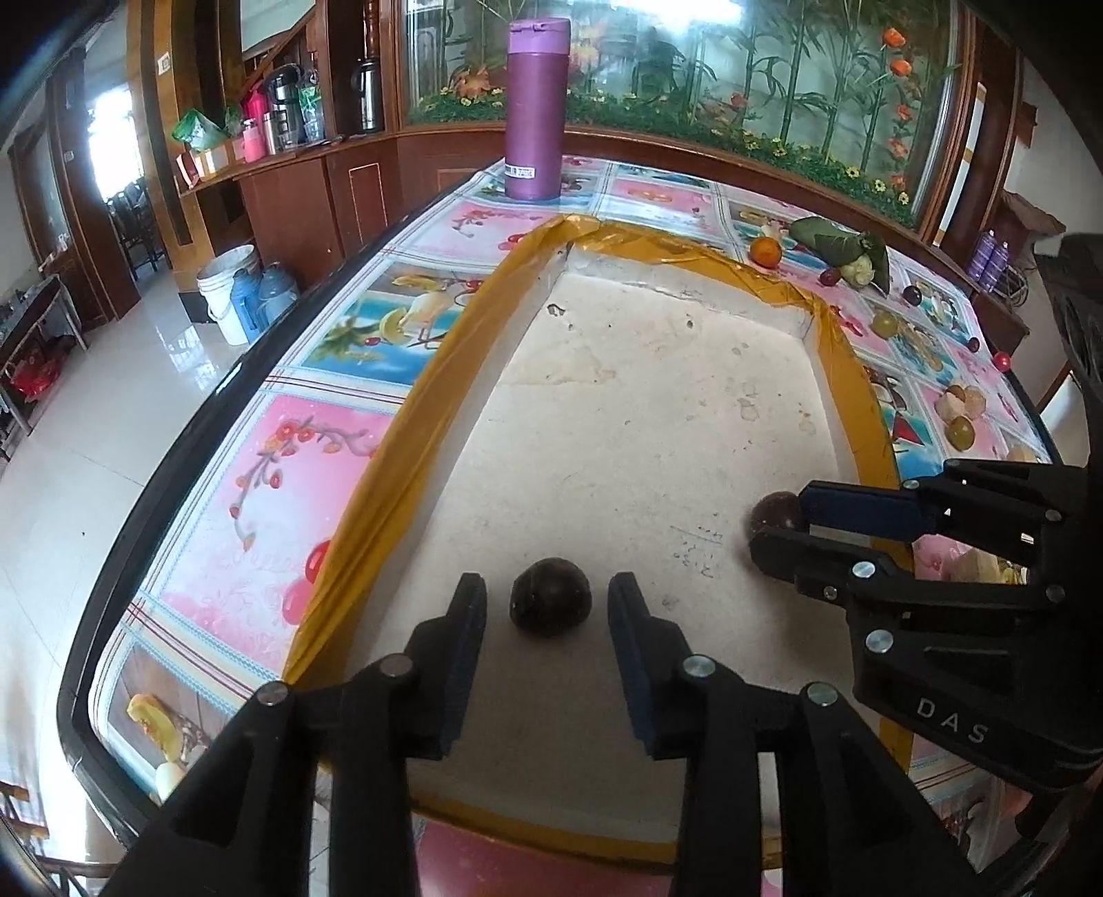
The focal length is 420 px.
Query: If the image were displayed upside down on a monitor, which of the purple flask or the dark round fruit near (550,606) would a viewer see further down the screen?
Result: the purple flask
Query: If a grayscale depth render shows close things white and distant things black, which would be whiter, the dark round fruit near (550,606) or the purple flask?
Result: the dark round fruit
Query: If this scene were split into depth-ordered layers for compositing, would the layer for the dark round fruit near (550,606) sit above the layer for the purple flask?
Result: yes
